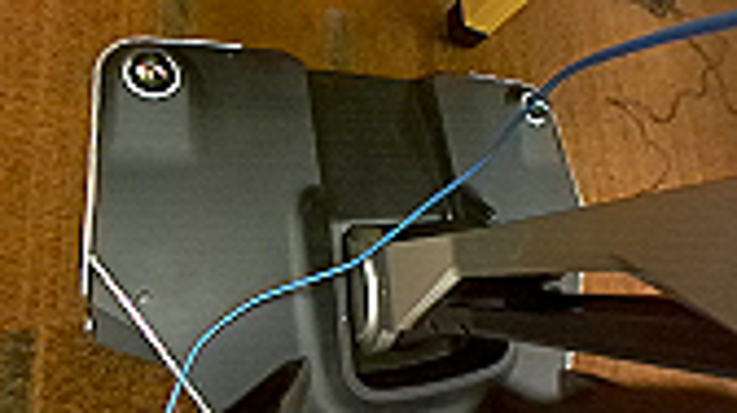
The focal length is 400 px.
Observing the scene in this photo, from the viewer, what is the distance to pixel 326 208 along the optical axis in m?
0.45

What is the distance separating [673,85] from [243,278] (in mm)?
1375

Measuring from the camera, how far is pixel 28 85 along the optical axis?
611 millimetres

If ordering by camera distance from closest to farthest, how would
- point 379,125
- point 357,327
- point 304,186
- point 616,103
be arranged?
point 357,327
point 304,186
point 379,125
point 616,103

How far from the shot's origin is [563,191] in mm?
611

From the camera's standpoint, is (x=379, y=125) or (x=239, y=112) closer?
(x=239, y=112)

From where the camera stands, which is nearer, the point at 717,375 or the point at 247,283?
the point at 717,375

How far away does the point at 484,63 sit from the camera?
3.158 ft

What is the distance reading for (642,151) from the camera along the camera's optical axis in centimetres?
109.7

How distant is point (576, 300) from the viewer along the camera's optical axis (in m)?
0.24

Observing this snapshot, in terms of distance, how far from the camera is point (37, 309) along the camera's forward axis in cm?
58.3

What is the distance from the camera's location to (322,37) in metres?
0.82

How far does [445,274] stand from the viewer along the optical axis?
0.29 m

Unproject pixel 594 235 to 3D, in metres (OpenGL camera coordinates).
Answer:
(0.102, -0.013, -0.179)

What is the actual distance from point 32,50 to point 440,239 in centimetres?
71.8

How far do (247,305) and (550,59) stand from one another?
3.258 feet

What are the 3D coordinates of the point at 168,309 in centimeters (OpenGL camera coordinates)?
(-18.1, -9.3, -36.0)

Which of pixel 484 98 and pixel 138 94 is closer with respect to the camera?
pixel 138 94

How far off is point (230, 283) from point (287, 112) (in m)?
0.20

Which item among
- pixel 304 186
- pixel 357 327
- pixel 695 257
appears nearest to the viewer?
pixel 695 257

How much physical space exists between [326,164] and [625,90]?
102.7 centimetres

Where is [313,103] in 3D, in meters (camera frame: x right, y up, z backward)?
(-0.072, 0.136, -0.522)

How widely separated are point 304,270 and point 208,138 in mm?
173
